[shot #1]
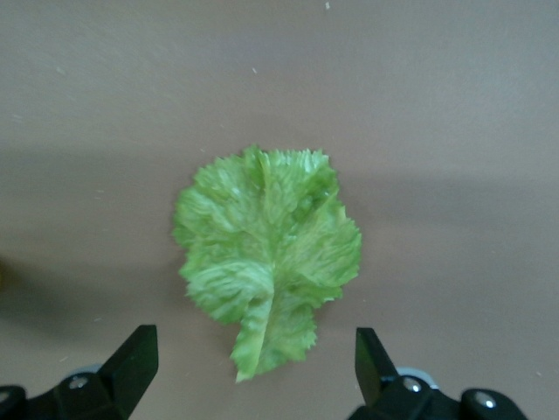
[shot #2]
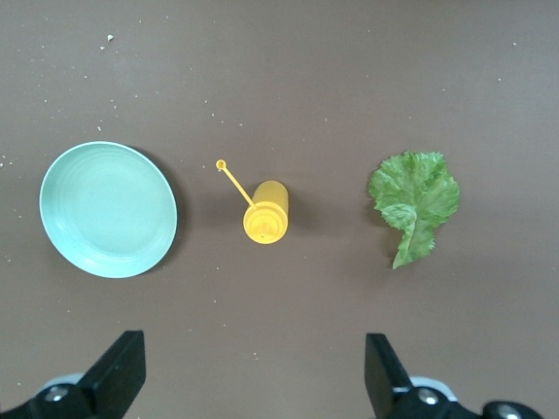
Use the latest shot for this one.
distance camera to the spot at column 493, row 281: 55.3 cm.
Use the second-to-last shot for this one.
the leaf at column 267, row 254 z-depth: 22.1 cm.
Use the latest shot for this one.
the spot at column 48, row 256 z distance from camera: 57.9 cm.
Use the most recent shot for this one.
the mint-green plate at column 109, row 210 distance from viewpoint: 55.1 cm.
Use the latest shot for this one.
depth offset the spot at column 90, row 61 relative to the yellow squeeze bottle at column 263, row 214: 11.7 cm.
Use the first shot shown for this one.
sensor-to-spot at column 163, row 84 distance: 20.2 cm.
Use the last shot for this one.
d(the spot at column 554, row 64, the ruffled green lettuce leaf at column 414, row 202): 25.2 cm.
